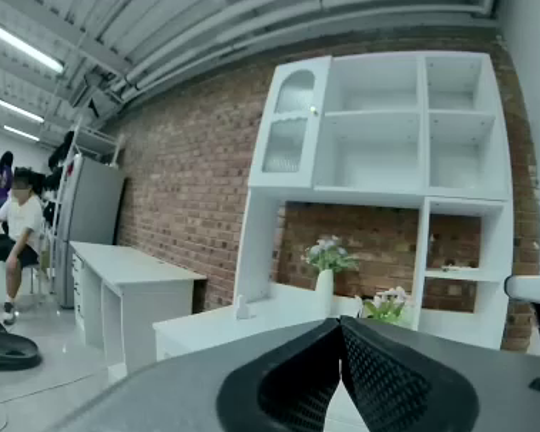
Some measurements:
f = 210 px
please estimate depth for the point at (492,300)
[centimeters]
45.5 centimeters

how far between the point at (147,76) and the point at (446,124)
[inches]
110.5 inches

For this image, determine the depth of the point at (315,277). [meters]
1.033 meters

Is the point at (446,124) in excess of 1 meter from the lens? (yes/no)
No

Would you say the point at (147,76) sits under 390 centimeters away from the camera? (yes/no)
Yes

